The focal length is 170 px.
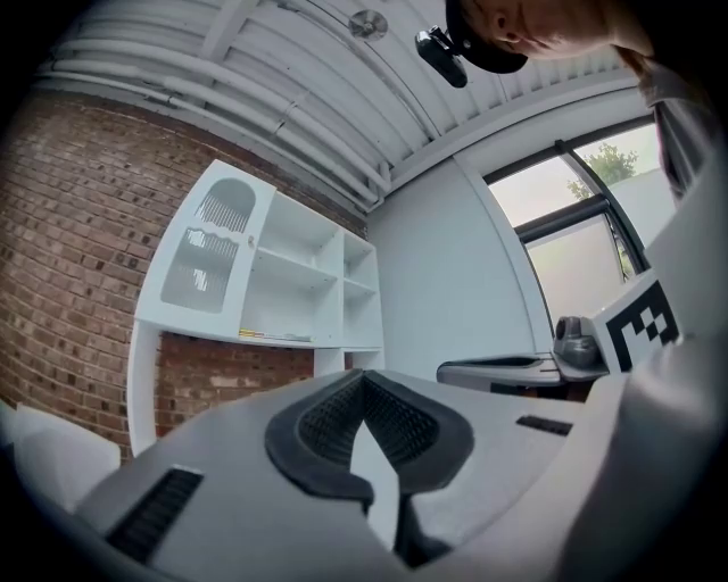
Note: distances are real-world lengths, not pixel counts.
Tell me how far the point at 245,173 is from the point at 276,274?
47.2cm

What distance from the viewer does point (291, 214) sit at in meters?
0.79

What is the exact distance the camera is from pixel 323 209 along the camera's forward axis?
1.35 meters

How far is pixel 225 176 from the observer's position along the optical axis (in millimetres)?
487

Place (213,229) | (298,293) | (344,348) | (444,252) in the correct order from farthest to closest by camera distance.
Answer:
(444,252), (298,293), (344,348), (213,229)

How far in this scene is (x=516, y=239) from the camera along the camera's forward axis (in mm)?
793

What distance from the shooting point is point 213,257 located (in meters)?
0.43

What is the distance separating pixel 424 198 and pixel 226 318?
1601 mm

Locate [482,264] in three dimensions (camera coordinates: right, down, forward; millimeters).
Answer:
(735, -159, 924)

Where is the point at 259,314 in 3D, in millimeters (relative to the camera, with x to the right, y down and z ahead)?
(-476, 112, 717)

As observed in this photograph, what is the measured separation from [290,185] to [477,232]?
1.39 meters

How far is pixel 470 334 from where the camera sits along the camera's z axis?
0.88 metres

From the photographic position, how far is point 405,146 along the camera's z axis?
1344mm

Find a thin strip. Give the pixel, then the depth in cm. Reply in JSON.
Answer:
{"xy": [274, 335], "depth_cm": 51.6}

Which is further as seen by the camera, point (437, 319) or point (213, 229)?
point (437, 319)

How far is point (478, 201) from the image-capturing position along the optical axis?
39.83 inches

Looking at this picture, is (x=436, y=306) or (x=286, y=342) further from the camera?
(x=436, y=306)

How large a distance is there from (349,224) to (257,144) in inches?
40.31
